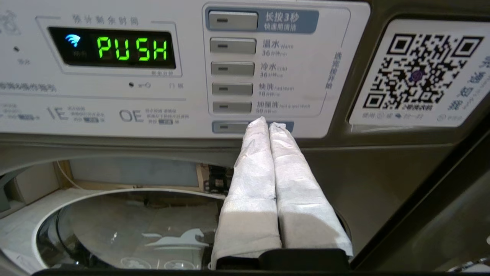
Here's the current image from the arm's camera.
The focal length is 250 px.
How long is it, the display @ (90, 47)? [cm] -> Estimated 7.3 cm.
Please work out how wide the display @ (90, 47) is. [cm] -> Just about 2.4 cm.
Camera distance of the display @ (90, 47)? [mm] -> 159 mm, roughly.
